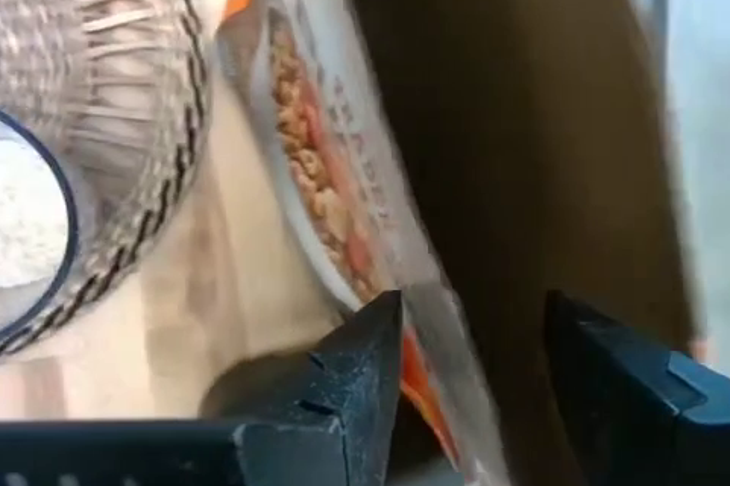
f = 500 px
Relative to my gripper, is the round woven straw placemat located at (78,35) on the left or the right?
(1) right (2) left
(2)
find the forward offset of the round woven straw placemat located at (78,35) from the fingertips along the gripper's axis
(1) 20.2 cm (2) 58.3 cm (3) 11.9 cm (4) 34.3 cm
(1)
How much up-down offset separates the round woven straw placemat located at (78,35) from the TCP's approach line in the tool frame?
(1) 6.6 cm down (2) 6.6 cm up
(2)
